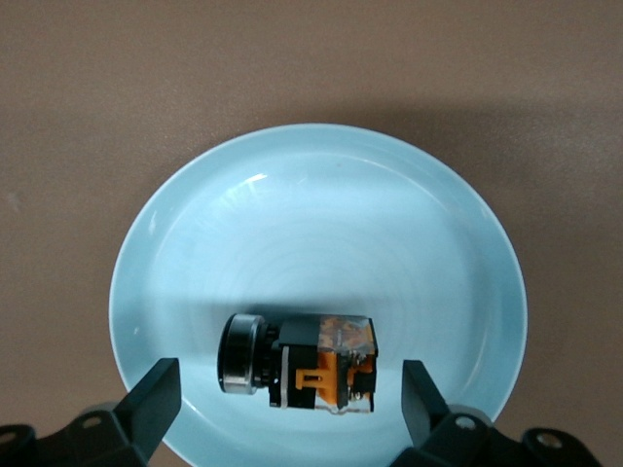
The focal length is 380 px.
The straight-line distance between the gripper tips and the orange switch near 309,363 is 1.9 centimetres.
